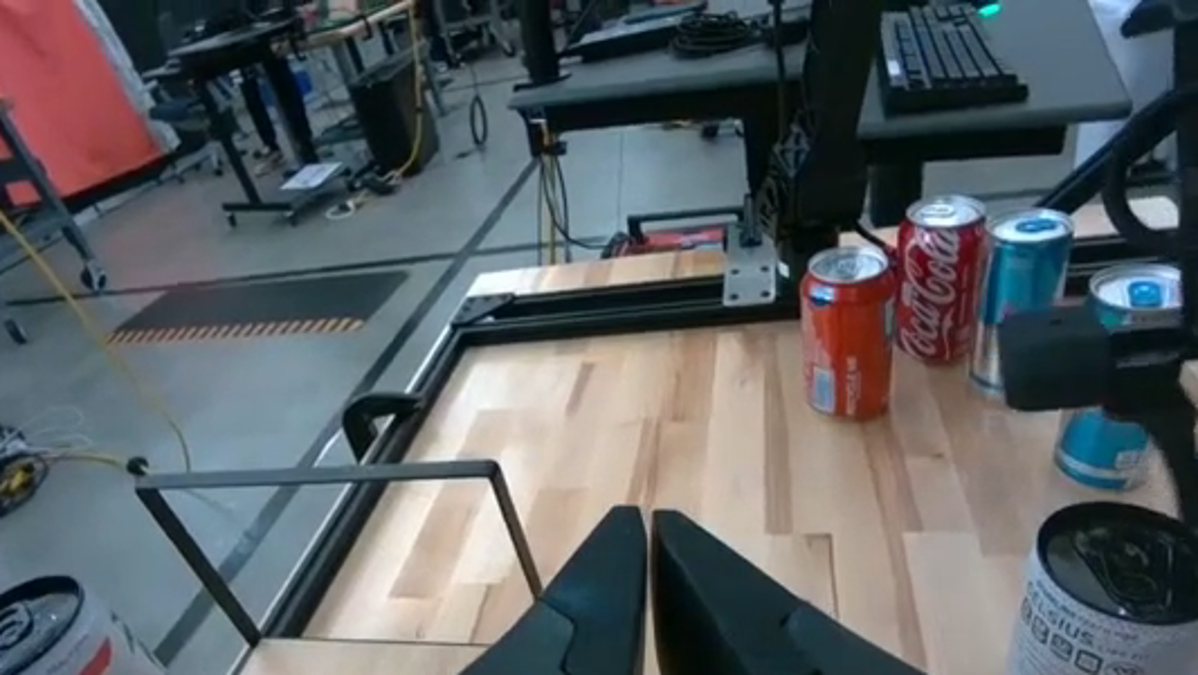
Question: I'm curious how long the orange can at (850, 282) is. Use centimeters. Reply in plain English.
Answer: Maybe 12.7 cm.

Question: How wide is the orange can at (850, 282) where the fingers would close on it, in centimeters? Reply in plain English.
Answer: roughly 6.1 cm

